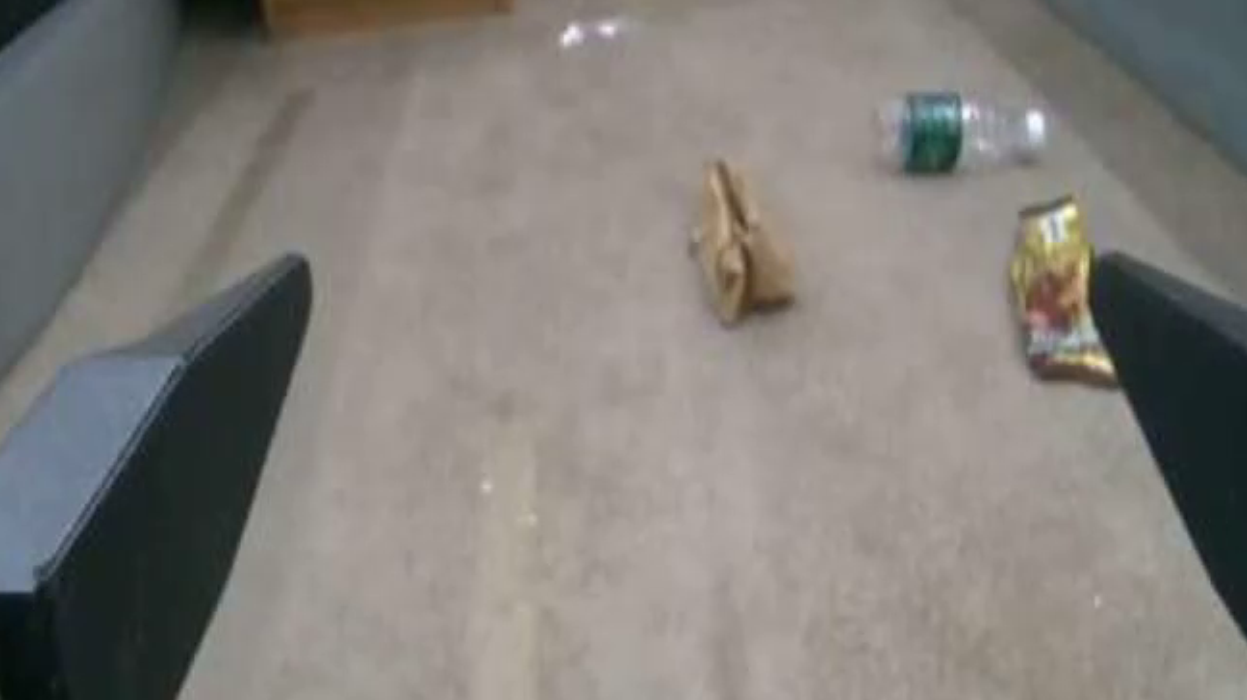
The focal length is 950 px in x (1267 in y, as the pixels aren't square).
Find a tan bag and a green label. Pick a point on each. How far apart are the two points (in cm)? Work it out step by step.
Tan bag: at (747, 270), depth ≈ 83.8 cm
Green label: at (934, 116), depth ≈ 99.2 cm
Difference across the image ≈ 25.0 cm
Depth difference = 99.2 - 83.8 = 15.4 cm
Total distance = √(difference across the image² + depth difference²) = √(25.0² + 15.4²) = 29.4 cm
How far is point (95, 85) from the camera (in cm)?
110.2
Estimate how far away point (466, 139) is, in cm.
119.7
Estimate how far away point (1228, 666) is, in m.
0.540
